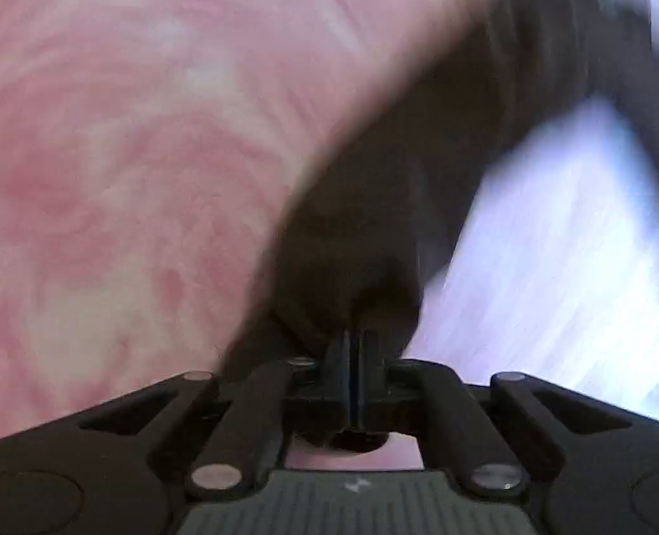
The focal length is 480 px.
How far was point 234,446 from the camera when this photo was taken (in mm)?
74

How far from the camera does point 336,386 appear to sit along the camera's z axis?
10.5cm

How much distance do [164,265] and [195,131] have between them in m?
0.073

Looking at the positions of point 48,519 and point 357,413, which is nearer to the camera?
point 48,519

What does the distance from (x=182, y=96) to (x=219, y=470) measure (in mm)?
222

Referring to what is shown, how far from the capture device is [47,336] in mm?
196

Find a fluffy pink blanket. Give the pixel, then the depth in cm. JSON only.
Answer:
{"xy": [45, 104], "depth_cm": 21.3}

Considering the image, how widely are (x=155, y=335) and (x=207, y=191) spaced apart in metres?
0.076

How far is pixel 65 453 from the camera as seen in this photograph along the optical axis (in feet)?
0.218

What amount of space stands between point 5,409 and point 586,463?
0.756ft

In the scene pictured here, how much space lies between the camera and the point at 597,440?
67mm

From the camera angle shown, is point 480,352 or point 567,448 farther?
point 480,352

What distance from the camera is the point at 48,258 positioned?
0.203m

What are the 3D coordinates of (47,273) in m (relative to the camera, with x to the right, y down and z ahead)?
(-0.137, 0.005, 0.201)

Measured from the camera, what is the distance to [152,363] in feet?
0.695

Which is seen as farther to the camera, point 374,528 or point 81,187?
point 81,187

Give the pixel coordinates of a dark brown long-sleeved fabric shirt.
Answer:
(494, 104)

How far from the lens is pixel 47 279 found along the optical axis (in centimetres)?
20.1

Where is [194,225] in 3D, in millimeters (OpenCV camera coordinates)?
(-67, -20, 230)
